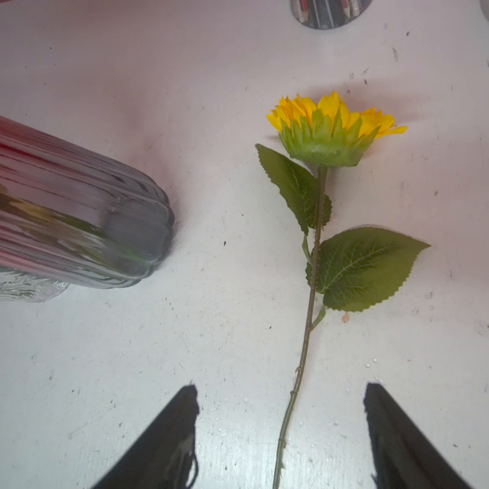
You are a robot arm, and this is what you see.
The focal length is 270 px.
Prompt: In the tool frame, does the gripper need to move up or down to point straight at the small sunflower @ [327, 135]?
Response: up

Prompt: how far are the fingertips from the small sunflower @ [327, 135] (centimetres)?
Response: 15.3

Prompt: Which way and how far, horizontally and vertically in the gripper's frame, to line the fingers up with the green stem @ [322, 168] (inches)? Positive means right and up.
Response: (1.2, 1.6)

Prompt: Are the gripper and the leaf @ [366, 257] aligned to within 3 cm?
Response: No.

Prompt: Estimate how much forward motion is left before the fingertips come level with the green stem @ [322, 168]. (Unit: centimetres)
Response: 16.0

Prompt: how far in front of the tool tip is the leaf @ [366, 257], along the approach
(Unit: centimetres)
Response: 11.9

